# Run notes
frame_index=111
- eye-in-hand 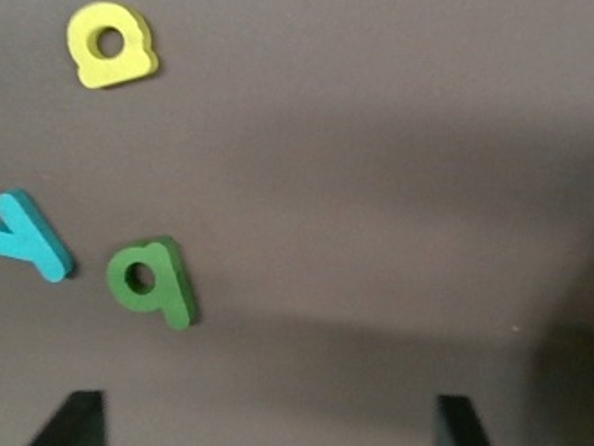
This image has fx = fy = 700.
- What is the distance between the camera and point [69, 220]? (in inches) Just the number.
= 9.7
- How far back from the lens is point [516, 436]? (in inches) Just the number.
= 9.9
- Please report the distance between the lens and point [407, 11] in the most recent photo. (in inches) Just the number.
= 8.3
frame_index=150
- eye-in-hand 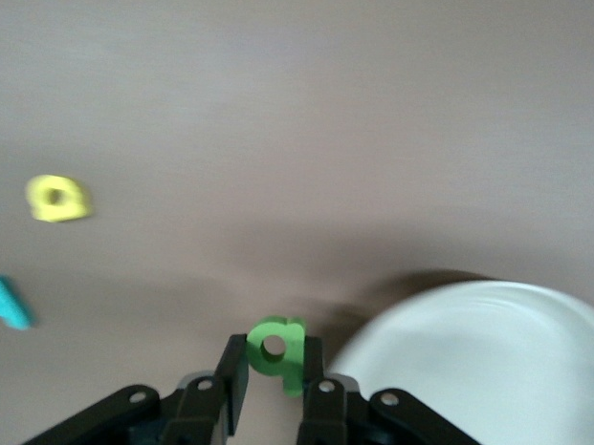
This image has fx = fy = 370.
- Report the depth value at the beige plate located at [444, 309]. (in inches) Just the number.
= 8.6
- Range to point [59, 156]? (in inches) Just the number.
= 8.3
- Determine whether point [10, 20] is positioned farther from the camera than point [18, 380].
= no
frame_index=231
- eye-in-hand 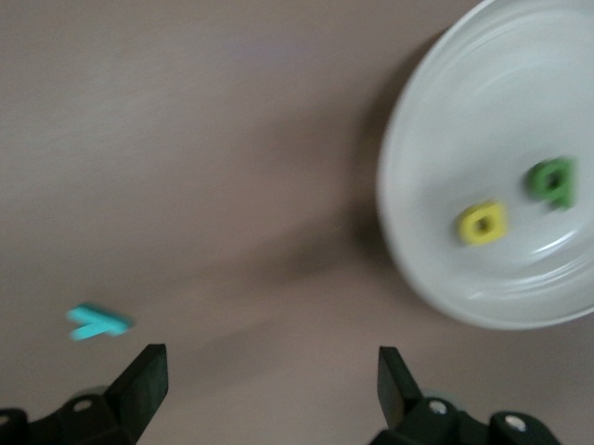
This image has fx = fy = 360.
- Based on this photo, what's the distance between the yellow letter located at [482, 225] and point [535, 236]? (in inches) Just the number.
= 1.6
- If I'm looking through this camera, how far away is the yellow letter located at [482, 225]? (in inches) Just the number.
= 8.8
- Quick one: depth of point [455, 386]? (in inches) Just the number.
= 10.7
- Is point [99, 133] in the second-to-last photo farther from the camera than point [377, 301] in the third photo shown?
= no
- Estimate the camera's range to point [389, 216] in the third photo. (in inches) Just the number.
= 7.9
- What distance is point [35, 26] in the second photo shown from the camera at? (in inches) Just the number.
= 7.9
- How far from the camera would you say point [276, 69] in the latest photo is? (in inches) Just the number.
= 7.8
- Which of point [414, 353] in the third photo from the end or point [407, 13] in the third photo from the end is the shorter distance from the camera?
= point [407, 13] in the third photo from the end
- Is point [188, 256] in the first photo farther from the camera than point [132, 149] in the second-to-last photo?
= yes
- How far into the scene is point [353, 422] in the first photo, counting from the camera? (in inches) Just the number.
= 10.1
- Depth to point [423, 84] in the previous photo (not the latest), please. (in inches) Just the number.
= 8.2
